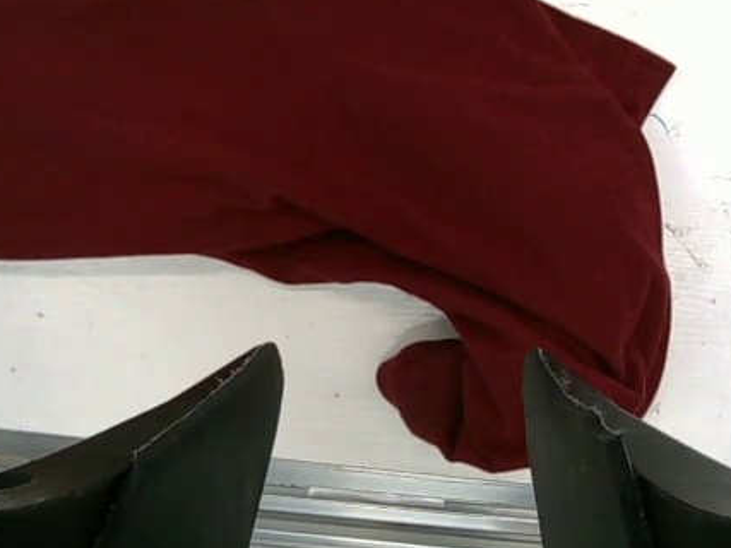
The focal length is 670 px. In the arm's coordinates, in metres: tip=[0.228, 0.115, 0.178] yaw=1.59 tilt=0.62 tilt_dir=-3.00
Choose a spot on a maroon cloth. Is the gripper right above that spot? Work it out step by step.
Maroon cloth: at (350, 105)
Where the gripper would land: (436, 256)
Offset right in the picture ≈ -0.037 m
Offset up in the picture ≈ 0.055 m
Picture right, in the arm's axes = (cos(yaw), sin(yaw)) = (cos(1.59), sin(1.59)) = (-0.019, 1.000)
Picture up, in the arm's axes = (-sin(yaw), cos(yaw)) = (-1.000, -0.019)
Move = offset right × picture right + offset up × picture up = -0.037 × (-0.019, 1.000) + 0.055 × (-1.000, -0.019) = (-0.054, -0.038) m
Target = tip + move = (0.228, 0.115) + (-0.054, -0.038) = (0.174, 0.077) m
Distance to move = √((-0.054)² + (-0.038)²) = 0.066 m
Lined up (within 0.02 m)? 0.066 ≥ 0.02, so no
